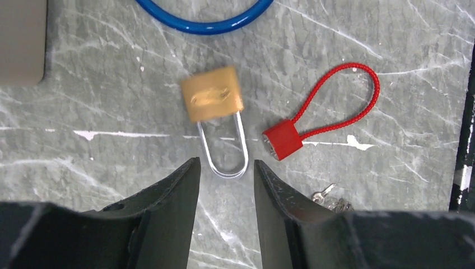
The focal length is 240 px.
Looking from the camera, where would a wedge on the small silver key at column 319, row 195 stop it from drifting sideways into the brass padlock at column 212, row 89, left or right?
left
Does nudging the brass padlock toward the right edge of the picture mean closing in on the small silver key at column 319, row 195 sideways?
yes
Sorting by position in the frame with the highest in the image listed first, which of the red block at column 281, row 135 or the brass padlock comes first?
the brass padlock
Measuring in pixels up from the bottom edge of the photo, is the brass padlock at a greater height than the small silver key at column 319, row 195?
yes
